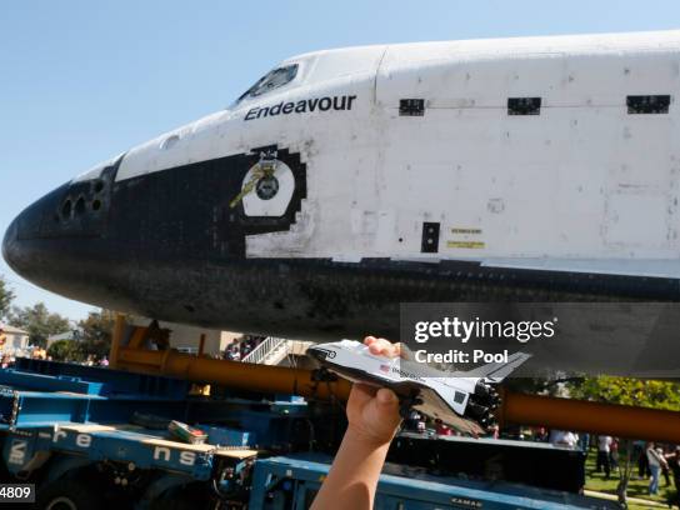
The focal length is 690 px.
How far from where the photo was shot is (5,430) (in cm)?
480

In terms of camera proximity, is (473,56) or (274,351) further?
(274,351)

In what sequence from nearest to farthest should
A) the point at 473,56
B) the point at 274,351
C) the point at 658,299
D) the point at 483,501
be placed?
the point at 483,501, the point at 658,299, the point at 473,56, the point at 274,351

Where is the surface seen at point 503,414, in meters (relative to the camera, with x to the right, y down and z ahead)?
(1.16, 1.13, 4.92)

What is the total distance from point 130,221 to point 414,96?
8.77 ft

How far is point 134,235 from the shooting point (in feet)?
19.7

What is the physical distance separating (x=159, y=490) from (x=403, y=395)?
11.8ft

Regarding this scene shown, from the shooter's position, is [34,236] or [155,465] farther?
[34,236]

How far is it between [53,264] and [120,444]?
2346 mm

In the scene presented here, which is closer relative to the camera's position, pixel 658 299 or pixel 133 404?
pixel 658 299

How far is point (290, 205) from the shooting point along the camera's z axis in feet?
18.4

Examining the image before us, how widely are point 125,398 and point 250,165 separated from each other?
2168mm

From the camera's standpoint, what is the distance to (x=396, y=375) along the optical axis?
150cm

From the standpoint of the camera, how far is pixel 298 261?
18.0ft

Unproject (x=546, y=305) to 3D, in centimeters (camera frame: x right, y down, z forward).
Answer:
(145, 35, 485)

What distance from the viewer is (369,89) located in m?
5.66

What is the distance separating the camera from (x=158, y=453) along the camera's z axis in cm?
452

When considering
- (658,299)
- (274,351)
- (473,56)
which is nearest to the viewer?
(658,299)

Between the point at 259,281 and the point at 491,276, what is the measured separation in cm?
186

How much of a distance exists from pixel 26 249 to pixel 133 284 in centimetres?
124

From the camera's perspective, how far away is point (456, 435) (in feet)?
21.5

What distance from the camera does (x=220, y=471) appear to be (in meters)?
4.41

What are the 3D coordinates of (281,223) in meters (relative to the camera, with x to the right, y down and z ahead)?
(-0.47, -0.26, 5.62)
